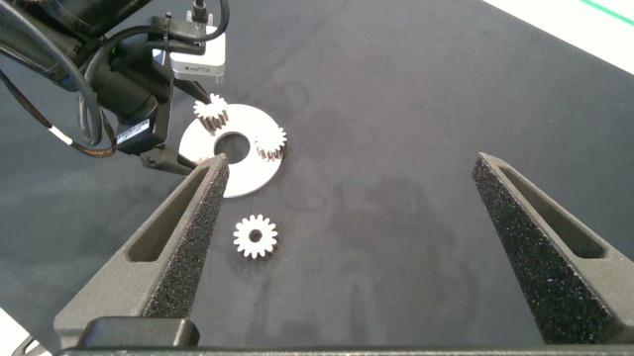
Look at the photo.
Looking at this photo, what's the depth of the point at (306, 188), in m?
Answer: 0.429
What distance is there between the point at (454, 192) and the point at (306, 188), in m?
Answer: 0.201
What depth would a depth sensor at the camera report for the point at (454, 192), in m?
Answer: 0.439
Check whether the distance from the camera to the point at (394, 218) is below 0.8 m.
Answer: yes
Distance from the point at (424, 261) to the point at (308, 81), in m?
Answer: 0.309
Distance of the point at (308, 81) from the lens, in m?
Answer: 0.495
Estimate depth: the point at (486, 292). In m, please.
Answer: 0.391
Please tell me the depth of the point at (388, 270) as seen from the camera. In m, please.
Answer: 0.395
